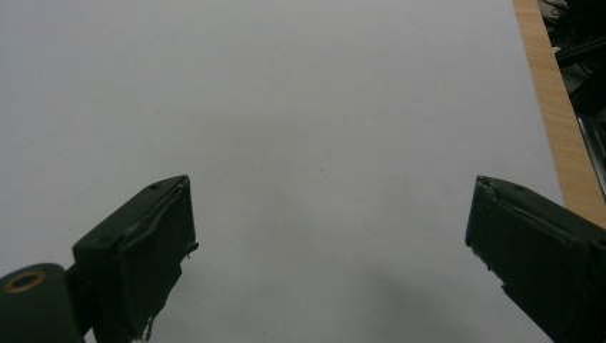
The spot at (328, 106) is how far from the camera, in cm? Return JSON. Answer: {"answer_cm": 17.2}
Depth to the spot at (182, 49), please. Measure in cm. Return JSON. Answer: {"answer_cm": 18.9}
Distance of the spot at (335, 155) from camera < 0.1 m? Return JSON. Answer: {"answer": false}
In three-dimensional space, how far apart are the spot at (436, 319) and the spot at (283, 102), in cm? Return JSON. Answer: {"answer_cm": 12.5}
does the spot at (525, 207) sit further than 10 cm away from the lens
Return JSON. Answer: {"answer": false}
